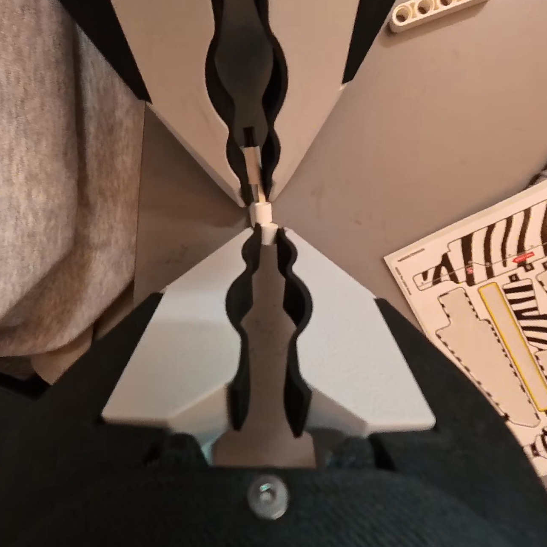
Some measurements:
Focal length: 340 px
From where the camera sits, does the point at column 130, row 322 lie nearer than the point at column 143, row 199?
1. Yes
2. No
Answer: 1
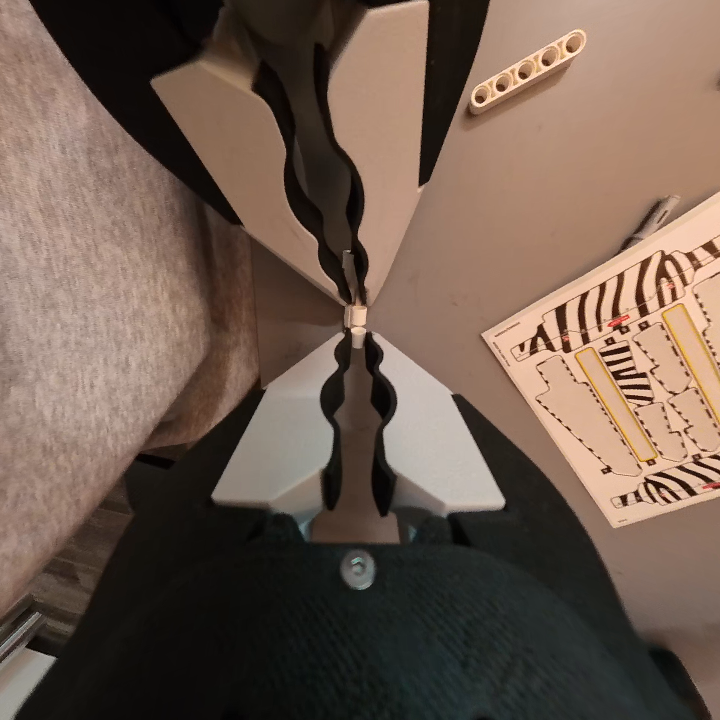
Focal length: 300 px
From where the camera sits, does the point at column 425, row 278 lie nearer than the point at column 475, row 524?
1. Yes
2. No
Answer: 2
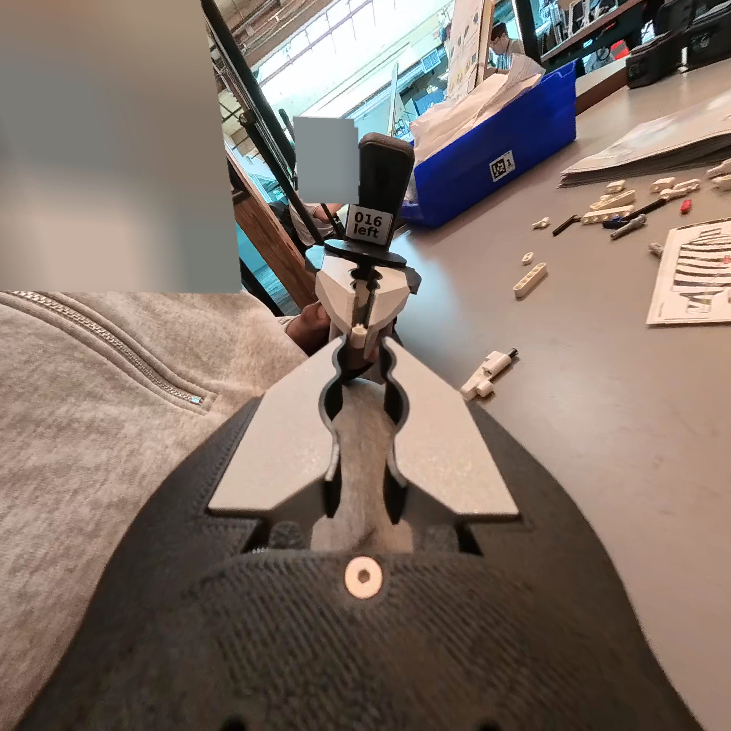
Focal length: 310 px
From where the camera sits, does the point at column 543, row 532 lie nearer than the point at column 408, row 82?
1. Yes
2. No
Answer: 1
